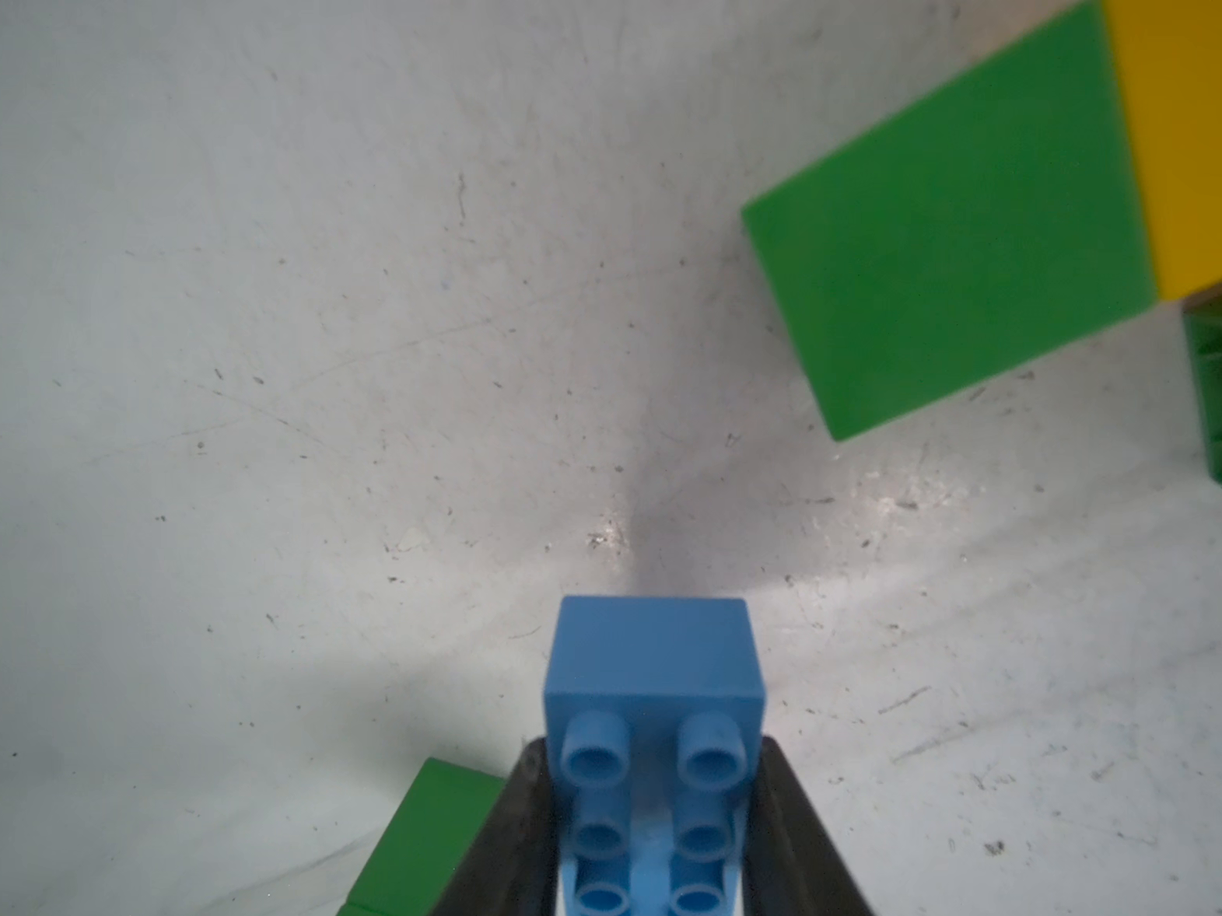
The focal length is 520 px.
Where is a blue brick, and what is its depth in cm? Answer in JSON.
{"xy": [656, 694], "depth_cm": 7.6}
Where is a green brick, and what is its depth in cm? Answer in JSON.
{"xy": [951, 247], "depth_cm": 6.2}
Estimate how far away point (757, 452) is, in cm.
10.8
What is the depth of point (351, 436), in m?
0.12
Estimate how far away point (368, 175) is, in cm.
9.8
